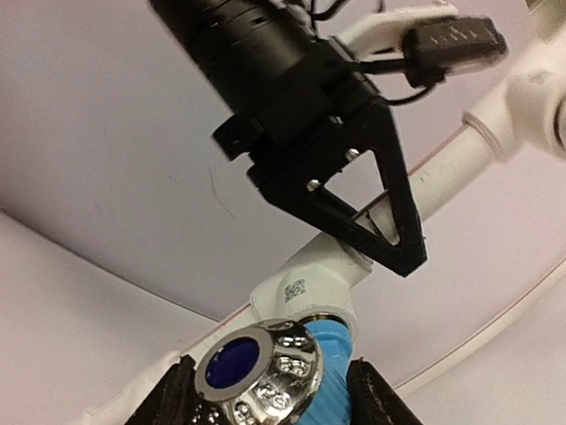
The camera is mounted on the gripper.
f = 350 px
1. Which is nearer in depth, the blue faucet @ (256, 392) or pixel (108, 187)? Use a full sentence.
Between the blue faucet @ (256, 392) and pixel (108, 187), the lens is nearest to the blue faucet @ (256, 392).
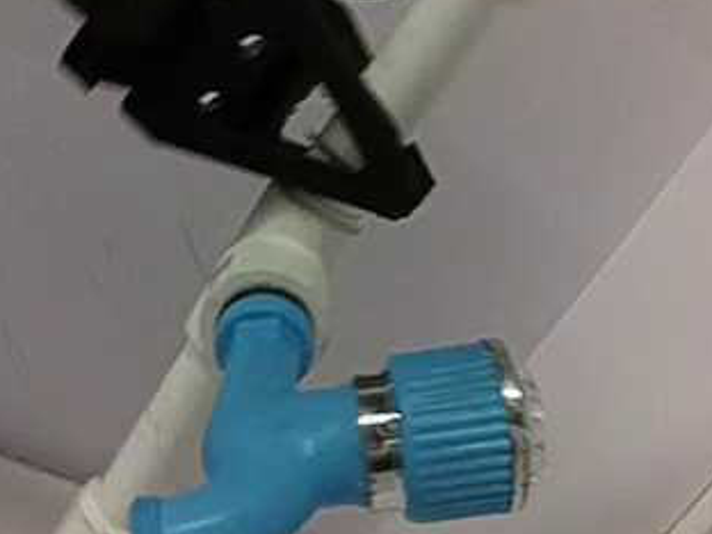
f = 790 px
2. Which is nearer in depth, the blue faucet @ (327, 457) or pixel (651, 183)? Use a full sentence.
Between the blue faucet @ (327, 457) and pixel (651, 183), the lens is nearest to the blue faucet @ (327, 457).
